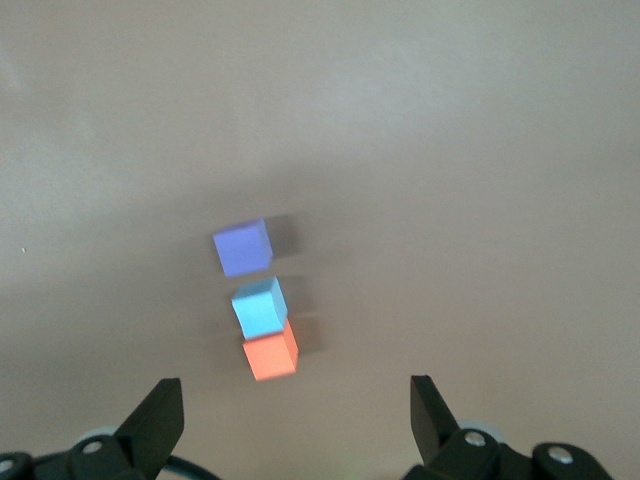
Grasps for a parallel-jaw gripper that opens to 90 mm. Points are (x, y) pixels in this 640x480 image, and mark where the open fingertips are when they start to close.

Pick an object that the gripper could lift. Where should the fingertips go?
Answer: [[237, 215], [256, 273]]

